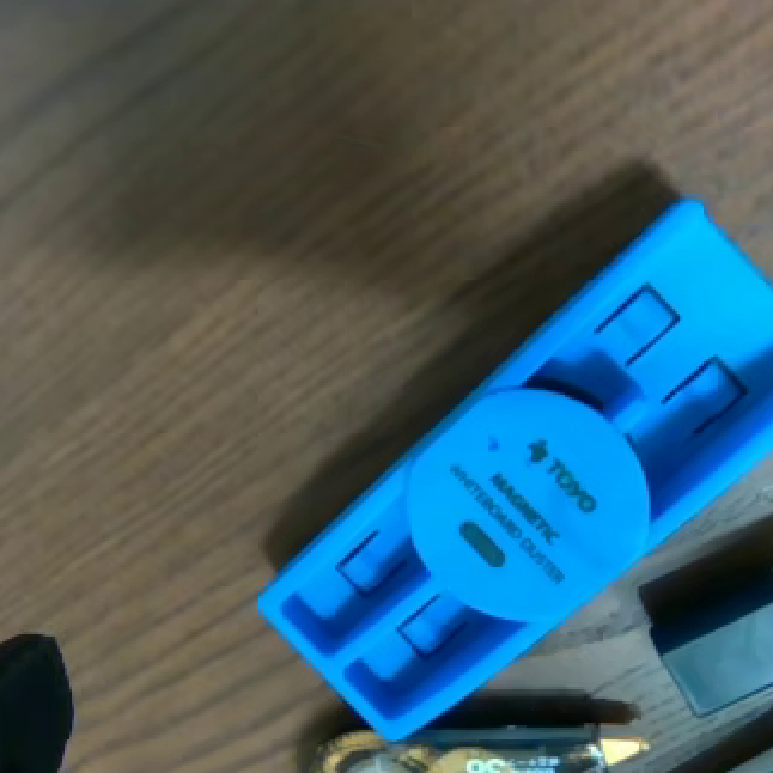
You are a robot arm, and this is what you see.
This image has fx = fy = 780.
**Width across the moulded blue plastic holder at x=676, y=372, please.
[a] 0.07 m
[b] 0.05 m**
[b]

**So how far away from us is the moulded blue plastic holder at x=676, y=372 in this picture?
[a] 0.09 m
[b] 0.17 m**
[b]

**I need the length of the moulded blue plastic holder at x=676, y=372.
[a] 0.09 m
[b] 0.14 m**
[b]

